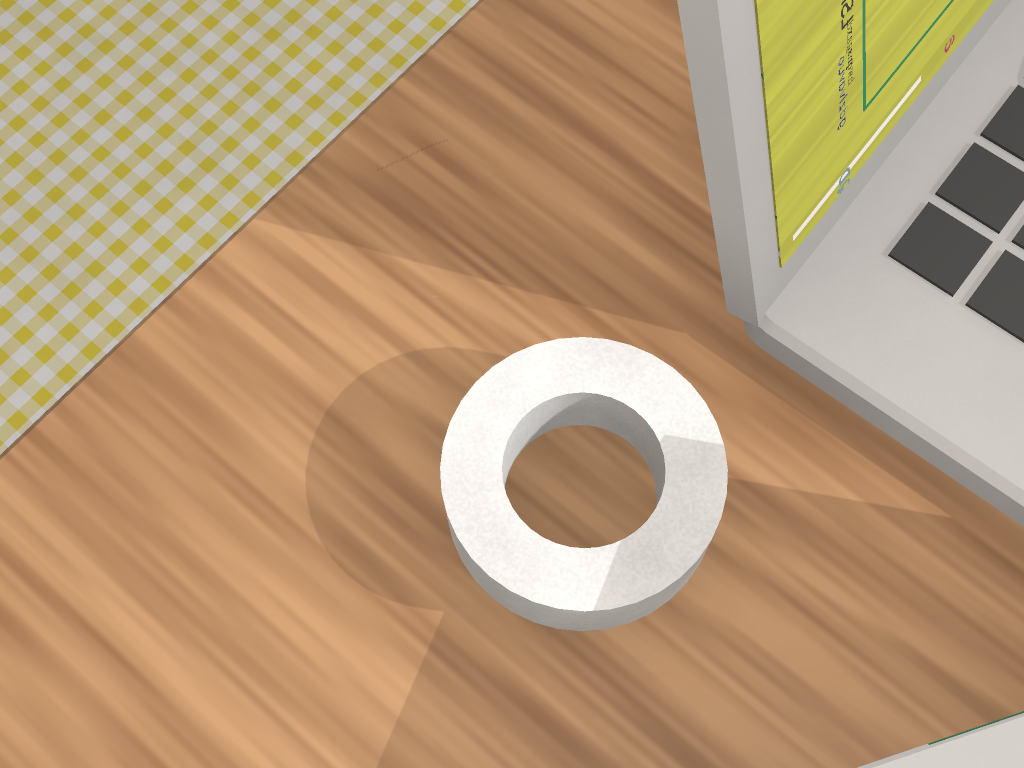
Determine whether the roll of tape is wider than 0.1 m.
nope
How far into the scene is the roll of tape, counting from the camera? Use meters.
0.27
